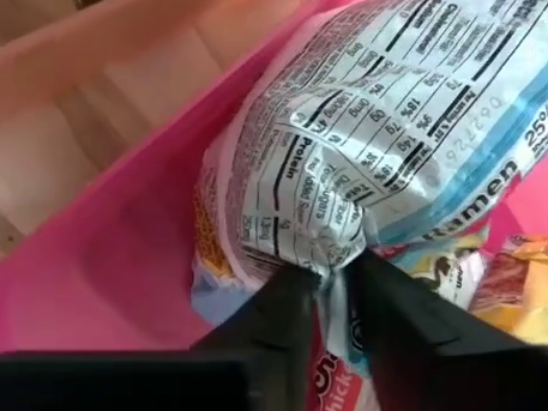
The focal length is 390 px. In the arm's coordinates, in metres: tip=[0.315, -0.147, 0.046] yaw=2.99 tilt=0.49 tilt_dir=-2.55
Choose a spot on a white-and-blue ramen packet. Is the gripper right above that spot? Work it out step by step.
White-and-blue ramen packet: pixel (425, 125)
Spot straight below the gripper: (280, 244)
Gap right in the image ≈ 0.007 m
Gap up in the image ≈ 0.038 m
Image right, in the arm's axes = (cos(yaw), sin(yaw)) = (cos(2.99), sin(2.99)) = (-0.989, 0.151)
Image up, in the arm's axes = (-sin(yaw), cos(yaw)) = (-0.151, -0.989)
Move = gap right × image right + gap up × image up = 0.007 × (-0.989, 0.151) + 0.038 × (-0.151, -0.989) = (-0.013, -0.037) m
Target = tip + move = (0.315, -0.147) + (-0.013, -0.037) = (0.302, -0.184) m
Distance to move = √((-0.013)² + (-0.037)²) = 0.039 m
Lined up (within 0.02 m)? 0.039 ≥ 0.02, so no
